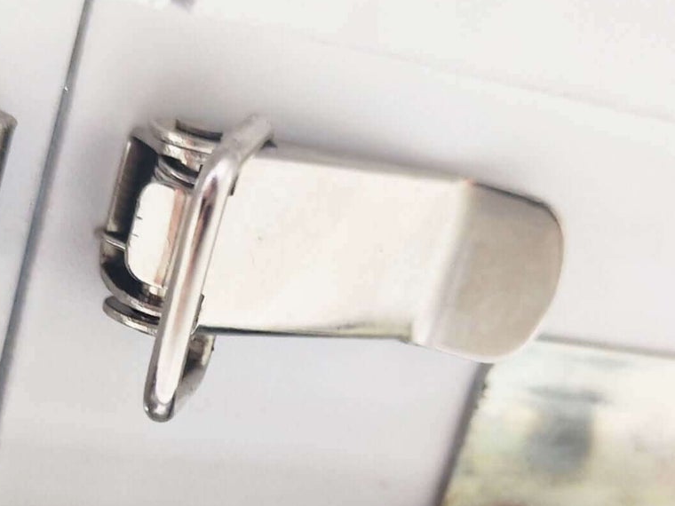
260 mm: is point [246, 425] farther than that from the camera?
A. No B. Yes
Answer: A. No
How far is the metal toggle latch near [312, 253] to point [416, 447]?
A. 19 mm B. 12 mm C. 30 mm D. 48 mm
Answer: C. 30 mm
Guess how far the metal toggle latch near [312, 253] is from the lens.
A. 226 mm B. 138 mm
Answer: B. 138 mm
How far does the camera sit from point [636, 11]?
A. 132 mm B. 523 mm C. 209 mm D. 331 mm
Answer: A. 132 mm
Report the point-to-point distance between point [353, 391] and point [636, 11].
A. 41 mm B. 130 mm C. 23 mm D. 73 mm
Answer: A. 41 mm
